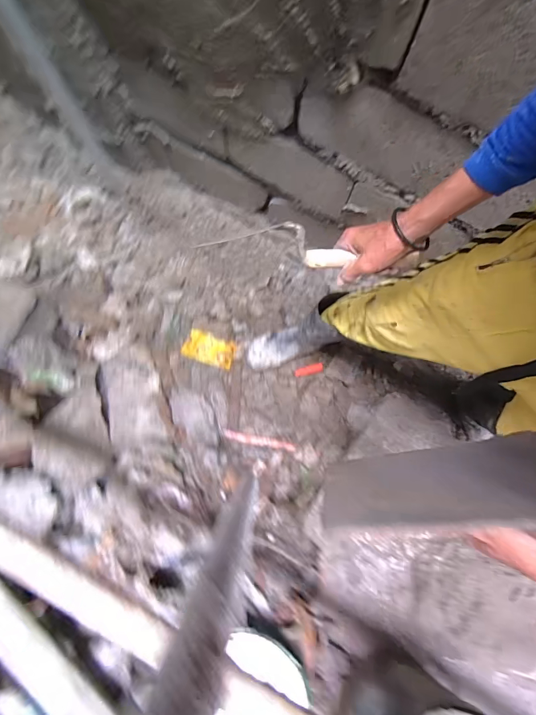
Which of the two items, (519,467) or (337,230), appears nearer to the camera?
(519,467)

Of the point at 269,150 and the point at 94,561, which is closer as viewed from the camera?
the point at 94,561

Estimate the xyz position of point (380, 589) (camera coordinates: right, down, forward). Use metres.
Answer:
(0.286, 0.592, 0.897)

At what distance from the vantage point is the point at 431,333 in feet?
2.096

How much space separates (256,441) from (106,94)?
44.72 inches

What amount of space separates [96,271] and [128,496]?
0.798 meters

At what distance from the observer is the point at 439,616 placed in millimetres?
840

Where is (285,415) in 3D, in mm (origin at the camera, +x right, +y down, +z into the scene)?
(55, 184, 1119)

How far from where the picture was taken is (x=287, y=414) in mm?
1118

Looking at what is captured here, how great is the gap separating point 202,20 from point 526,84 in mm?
613

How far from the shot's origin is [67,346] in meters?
1.177

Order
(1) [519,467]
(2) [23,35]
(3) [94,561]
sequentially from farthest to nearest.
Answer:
1. (2) [23,35]
2. (3) [94,561]
3. (1) [519,467]

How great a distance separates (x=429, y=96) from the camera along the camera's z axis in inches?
24.92

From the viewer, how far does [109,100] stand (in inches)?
42.22

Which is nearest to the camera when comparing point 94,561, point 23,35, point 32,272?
point 94,561

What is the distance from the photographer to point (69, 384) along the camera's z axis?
3.535 ft

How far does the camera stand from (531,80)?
0.535 metres

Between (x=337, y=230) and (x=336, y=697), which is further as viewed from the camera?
(x=337, y=230)

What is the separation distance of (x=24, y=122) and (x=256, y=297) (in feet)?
4.230

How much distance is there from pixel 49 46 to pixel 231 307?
0.838 m

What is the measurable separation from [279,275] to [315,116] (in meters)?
0.564

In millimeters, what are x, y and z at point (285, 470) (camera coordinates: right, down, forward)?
(52, 334, 1043)

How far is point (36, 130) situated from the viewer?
57.98 inches
